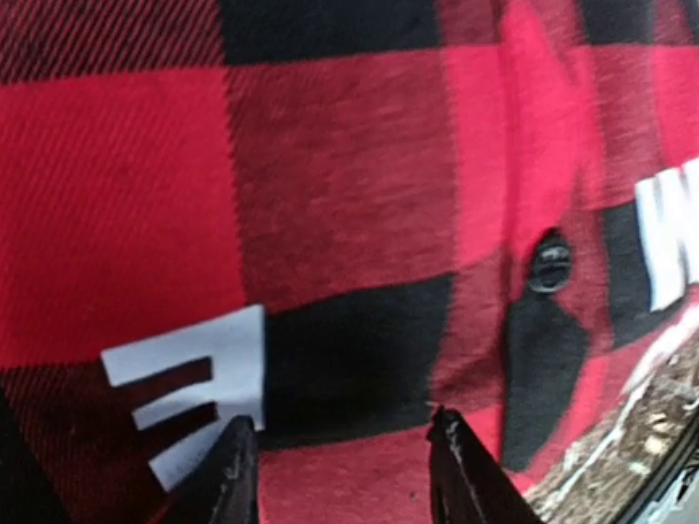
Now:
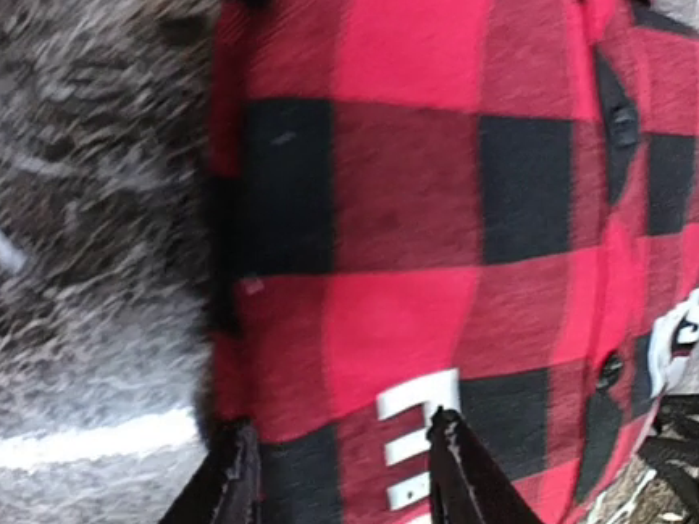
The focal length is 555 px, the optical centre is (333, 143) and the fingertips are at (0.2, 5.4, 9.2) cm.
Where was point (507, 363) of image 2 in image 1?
[362, 270]
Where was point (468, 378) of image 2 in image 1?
[290, 307]
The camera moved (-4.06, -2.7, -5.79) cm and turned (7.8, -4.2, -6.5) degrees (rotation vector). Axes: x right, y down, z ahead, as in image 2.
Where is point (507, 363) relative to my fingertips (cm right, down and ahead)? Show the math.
Same point in image 1: (362, 270)
Lens distortion: too large to triangulate
Depth by eye ≈ 14.3 cm
Right of the camera ≈ 4.9 cm
Down from the camera ≈ 6.2 cm
Offset = (right, down, depth) − fingertips = (4.9, 6.2, 14.3) − (0.2, 5.4, 9.2) = (4.7, 0.8, 5.1) cm
Between the fingers? no
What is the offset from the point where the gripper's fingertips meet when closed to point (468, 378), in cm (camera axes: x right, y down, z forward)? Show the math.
Same point in image 1: (290, 307)
Lens distortion: too large to triangulate
Depth by eye ≈ 13.8 cm
Right of the camera ≈ 3.7 cm
Down from the camera ≈ 6.3 cm
Offset = (right, down, depth) − fingertips = (3.7, 6.3, 13.8) − (0.2, 5.4, 9.2) = (3.5, 0.9, 4.6) cm
Between the fingers? no
